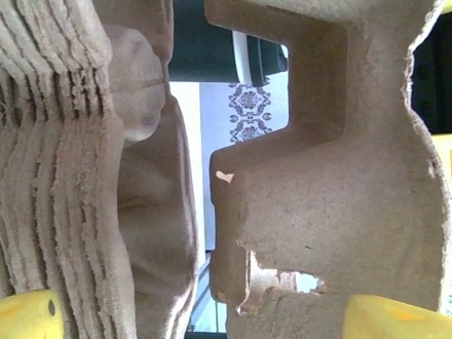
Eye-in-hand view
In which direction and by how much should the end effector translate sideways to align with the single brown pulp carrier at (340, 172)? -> 3.2 cm to the right.
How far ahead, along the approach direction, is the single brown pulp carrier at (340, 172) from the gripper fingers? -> 1.6 cm.
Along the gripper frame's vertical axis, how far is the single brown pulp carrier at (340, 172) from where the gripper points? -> 2.9 cm up.
